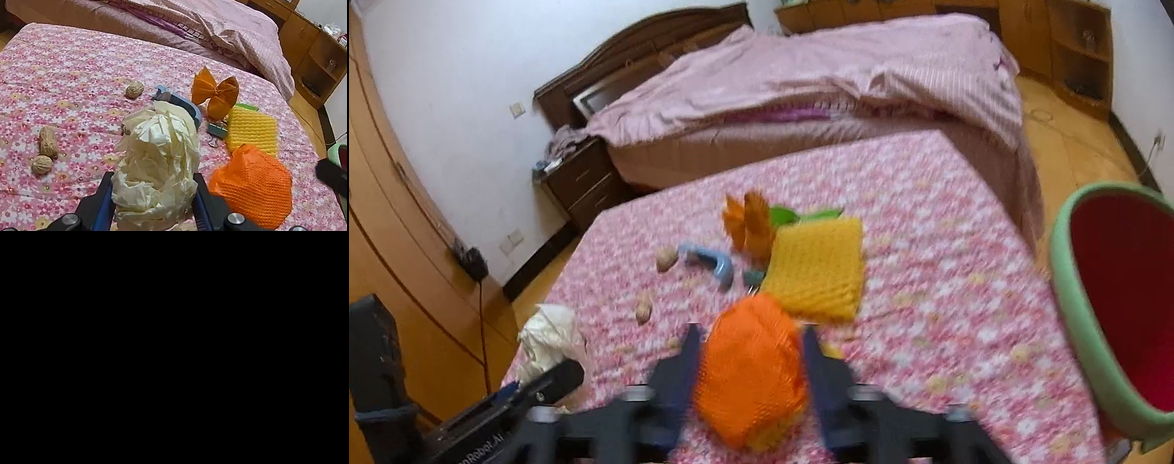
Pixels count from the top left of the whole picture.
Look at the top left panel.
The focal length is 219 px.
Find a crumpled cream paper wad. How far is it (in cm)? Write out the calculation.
Location: (159, 171)
Opposite edges: (118, 164), (192, 177)
Size in the image = sqrt((192 - 118)**2 + (177 - 164)**2) = 75 px
True size ~ 3.6 cm
Depth = focal length * true size / size in the image = 219 * 3.6 / 75 = 10.5 cm
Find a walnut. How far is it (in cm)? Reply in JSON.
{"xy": [42, 164], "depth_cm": 16.6}
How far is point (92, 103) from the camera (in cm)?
24.8
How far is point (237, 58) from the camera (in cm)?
76.2
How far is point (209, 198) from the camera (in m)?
0.092
